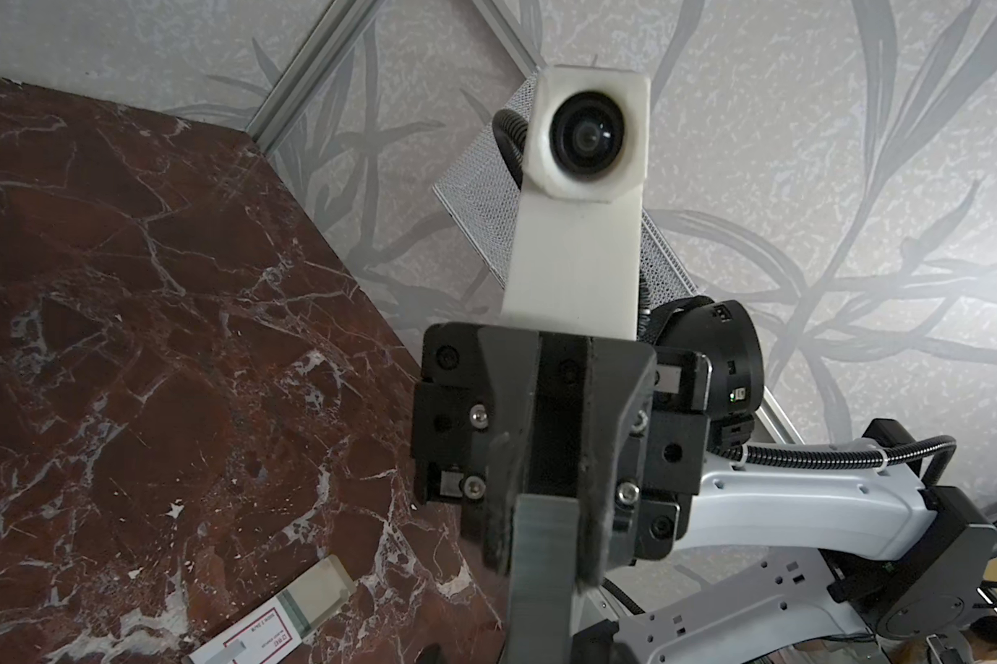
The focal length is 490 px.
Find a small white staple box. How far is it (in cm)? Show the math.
Position in the image: (233, 660)
Opposite edges: (256, 609), (287, 653)
Apparent size = sqrt((287 - 256)^2 + (653 - 609)^2) = 54 px
Physical size ≈ 3.8 cm
Depth = focal length * physical size / apparent size = 490 * 3.8 / 54 = 34.5 cm
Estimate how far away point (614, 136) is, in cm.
14.0
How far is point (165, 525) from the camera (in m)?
0.351
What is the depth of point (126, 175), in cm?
48.8
